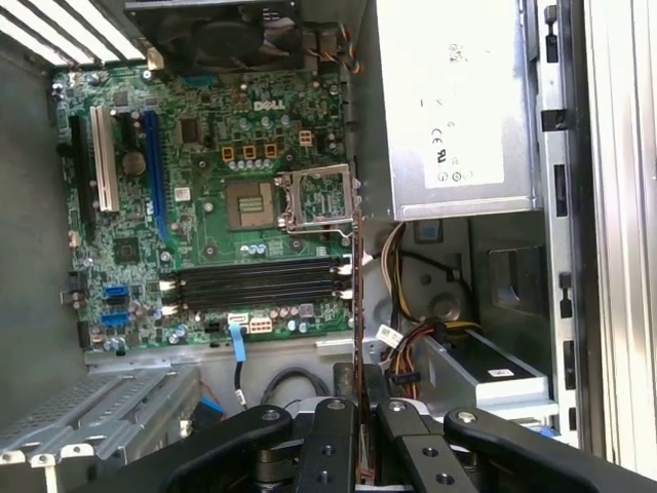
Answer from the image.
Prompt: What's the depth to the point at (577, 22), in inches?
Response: 7.9in

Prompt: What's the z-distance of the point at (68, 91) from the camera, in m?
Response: 0.341m

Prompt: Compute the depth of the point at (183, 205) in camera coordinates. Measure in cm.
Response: 35.1cm

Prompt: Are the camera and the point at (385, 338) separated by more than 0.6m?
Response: No

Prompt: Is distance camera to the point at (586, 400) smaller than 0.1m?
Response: No

